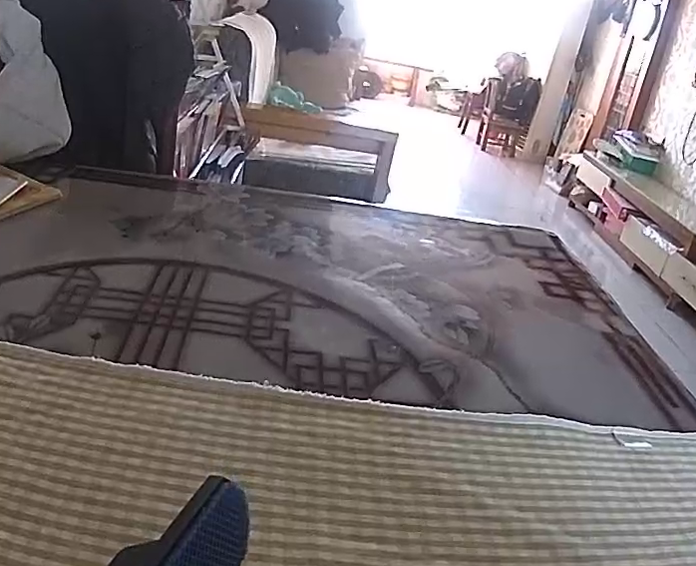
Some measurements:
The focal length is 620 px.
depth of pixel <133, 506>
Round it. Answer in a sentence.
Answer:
Along the camera's viewing axis, pixel <133, 506> is 31 cm out.
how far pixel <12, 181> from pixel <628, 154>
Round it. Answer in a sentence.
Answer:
The segment joining pixel <12, 181> and pixel <628, 154> has a length of 366 cm.
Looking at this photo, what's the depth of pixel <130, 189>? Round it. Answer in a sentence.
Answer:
The image puts pixel <130, 189> at a depth of 74 cm.
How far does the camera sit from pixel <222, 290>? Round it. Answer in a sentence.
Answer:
In this image, the depth of pixel <222, 290> is roughly 55 cm.
